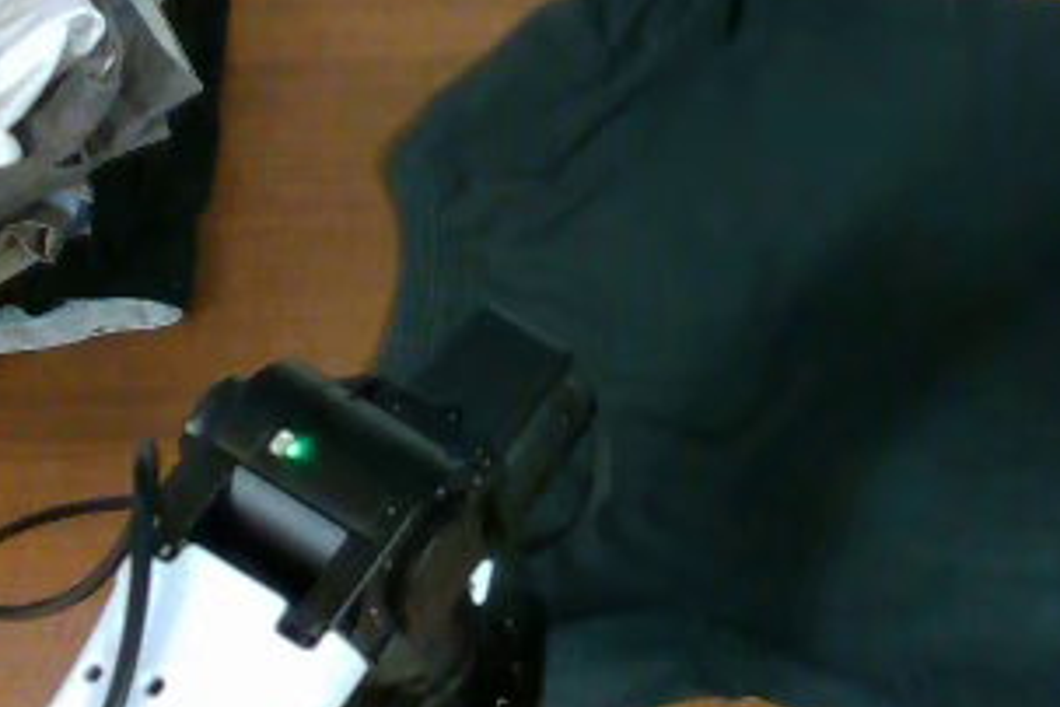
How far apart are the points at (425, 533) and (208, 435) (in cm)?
6.8
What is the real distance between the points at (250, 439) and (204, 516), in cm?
2.5
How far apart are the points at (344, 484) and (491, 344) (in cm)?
10.4
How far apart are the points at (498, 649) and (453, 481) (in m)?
0.165
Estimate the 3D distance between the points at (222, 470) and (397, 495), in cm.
5.0
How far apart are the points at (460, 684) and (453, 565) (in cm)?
12.4
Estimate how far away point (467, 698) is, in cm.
59.8
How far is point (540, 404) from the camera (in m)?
0.552
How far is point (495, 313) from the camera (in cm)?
54.6
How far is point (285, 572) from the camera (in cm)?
43.9
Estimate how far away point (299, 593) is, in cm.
43.6
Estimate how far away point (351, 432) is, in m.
0.458
